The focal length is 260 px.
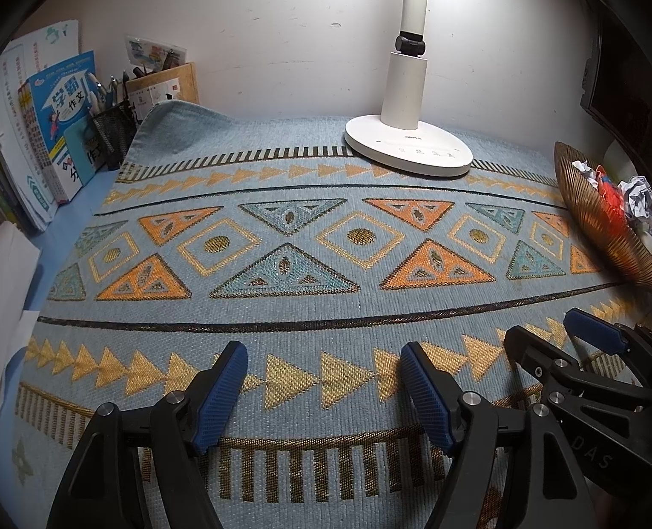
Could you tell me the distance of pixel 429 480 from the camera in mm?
78

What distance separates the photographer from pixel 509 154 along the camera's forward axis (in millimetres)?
330

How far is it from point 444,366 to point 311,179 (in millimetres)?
181

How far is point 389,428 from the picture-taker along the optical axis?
97 mm

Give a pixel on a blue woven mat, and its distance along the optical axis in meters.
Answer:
[325,308], 0.138 meters

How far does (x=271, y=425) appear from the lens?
9.7 cm

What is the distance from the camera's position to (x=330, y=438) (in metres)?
0.09

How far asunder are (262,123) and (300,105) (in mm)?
58

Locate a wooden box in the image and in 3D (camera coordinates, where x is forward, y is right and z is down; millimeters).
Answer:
(171, 91), at (219, -180, -209)

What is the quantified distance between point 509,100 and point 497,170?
0.18 m

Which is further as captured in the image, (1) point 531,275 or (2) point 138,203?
(2) point 138,203

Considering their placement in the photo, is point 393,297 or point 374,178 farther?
point 374,178

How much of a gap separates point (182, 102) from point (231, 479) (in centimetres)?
35.0

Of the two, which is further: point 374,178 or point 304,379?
point 374,178

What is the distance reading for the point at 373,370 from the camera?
116 mm

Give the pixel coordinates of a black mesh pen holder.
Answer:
(112, 129)

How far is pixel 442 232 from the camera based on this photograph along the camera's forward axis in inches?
7.23

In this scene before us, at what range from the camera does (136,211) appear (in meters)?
0.20

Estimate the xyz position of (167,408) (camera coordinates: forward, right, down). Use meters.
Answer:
(0.061, -0.049, 0.044)

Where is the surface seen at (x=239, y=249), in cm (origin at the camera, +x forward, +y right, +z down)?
(16.5, -5.6, -1.0)
